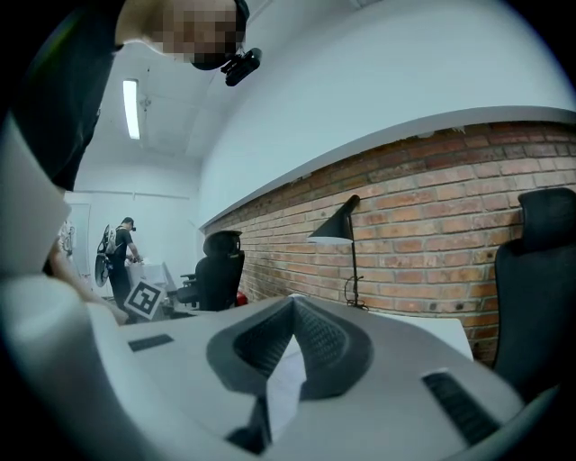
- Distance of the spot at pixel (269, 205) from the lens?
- About 102.1 centimeters
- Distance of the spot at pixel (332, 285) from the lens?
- About 63.9 centimeters
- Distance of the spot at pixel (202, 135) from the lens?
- About 219.9 centimeters
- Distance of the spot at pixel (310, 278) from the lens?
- About 73.4 centimeters
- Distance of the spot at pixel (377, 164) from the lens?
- About 49.5 centimeters
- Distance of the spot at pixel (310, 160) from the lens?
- About 58.1 centimeters
